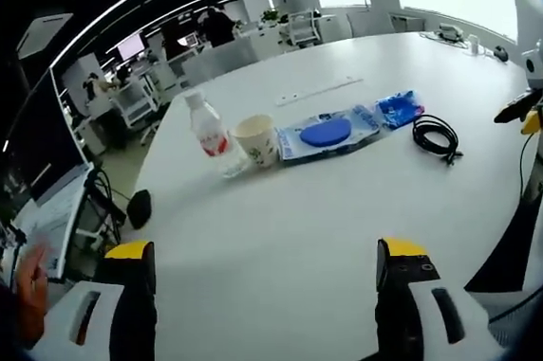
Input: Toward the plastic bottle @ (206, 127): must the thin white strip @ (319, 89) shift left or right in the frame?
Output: Left.
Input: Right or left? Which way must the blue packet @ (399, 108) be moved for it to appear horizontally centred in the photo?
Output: Left.
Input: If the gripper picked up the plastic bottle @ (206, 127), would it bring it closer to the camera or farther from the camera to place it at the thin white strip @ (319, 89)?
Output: Farther.
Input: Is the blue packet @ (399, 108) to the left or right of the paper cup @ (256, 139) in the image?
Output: Right.
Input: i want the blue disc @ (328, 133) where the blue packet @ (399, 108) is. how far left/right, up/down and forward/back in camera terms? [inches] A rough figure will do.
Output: Right by 7 inches / up by 3 inches / back by 0 inches.
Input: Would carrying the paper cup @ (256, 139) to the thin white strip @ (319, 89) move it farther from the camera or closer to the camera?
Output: Farther.
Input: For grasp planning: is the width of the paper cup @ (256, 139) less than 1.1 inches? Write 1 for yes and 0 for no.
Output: 0
